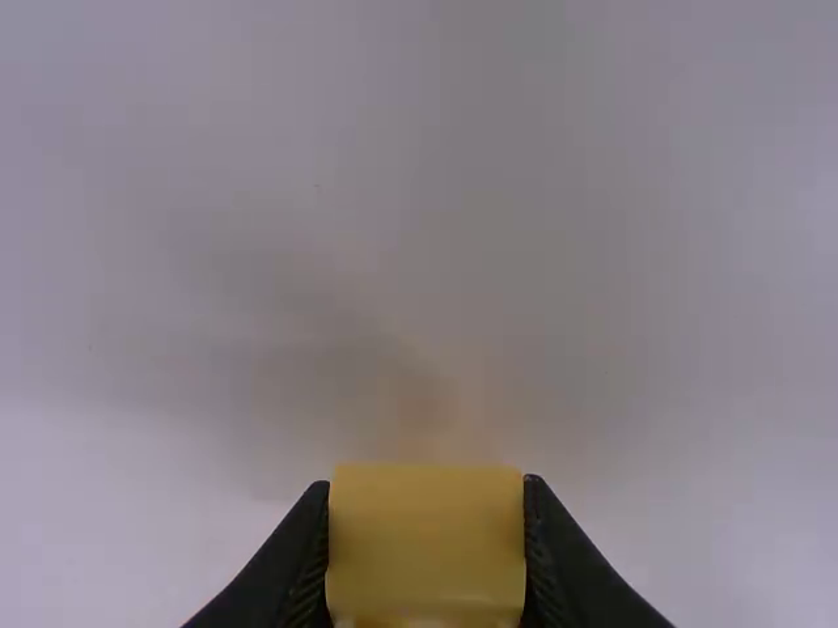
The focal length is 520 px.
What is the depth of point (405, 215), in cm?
8.8
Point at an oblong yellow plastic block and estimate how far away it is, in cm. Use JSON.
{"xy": [426, 539], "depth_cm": 7.4}
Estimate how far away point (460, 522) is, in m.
0.076
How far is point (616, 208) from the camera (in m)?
0.084
